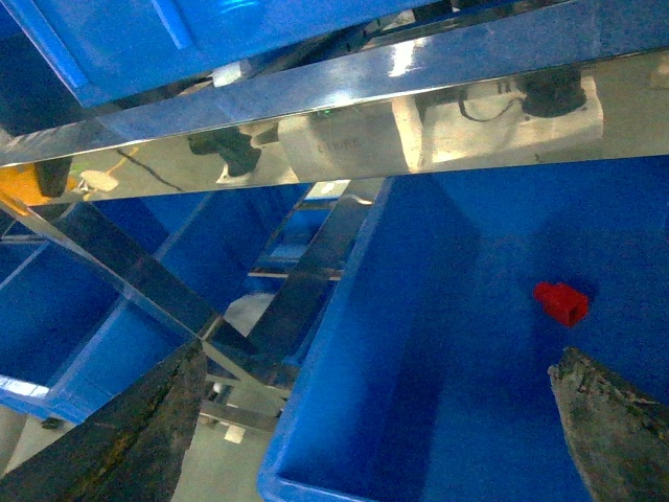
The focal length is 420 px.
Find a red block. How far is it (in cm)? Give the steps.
Pixel: (563, 301)
Edges: (551, 317), (569, 285)
Size in pixels = √((569 - 551)² + (317 - 285)²) = 37 px
Real size ≈ 4.4 cm
Depth = focal length · real size / size in pixels = 420 · 4.4 / 37 = 49.9 cm
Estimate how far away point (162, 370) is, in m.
0.09
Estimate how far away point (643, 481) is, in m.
0.07
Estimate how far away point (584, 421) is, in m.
0.09
